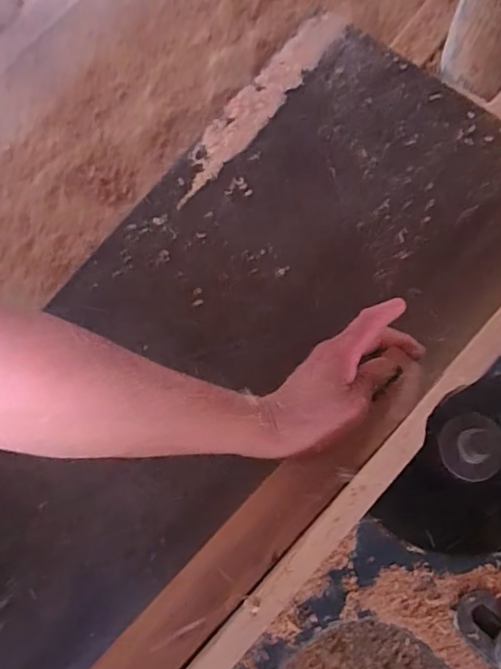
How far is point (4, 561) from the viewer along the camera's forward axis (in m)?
0.451

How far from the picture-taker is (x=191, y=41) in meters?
1.741

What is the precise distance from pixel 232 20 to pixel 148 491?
170.0 cm

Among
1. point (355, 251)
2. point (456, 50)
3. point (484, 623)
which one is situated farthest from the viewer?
point (456, 50)

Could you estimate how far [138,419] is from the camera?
34.7 centimetres

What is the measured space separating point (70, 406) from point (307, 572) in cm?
18.1

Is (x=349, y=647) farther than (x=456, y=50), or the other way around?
(x=456, y=50)

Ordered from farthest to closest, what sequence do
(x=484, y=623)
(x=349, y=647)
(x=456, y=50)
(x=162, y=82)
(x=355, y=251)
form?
(x=162, y=82) → (x=456, y=50) → (x=355, y=251) → (x=349, y=647) → (x=484, y=623)

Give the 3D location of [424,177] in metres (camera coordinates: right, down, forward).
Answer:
(0.186, -0.154, 0.553)

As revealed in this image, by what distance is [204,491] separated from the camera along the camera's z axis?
457 millimetres

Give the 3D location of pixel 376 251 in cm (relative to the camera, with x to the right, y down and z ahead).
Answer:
(13.1, -7.5, 52.5)

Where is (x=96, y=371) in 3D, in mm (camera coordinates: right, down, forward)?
(-91, 28, 333)

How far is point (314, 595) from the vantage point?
309mm

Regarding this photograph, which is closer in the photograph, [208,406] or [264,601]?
[264,601]

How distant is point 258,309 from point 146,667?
32.5cm

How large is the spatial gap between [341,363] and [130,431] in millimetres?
160

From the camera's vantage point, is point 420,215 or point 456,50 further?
point 456,50

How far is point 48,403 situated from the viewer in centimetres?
31.8

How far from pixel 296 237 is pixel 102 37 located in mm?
1538

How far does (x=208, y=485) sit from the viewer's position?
45.9 centimetres

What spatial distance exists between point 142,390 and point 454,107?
463mm

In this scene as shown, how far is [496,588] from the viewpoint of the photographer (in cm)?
29.5

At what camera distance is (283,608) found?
305 mm
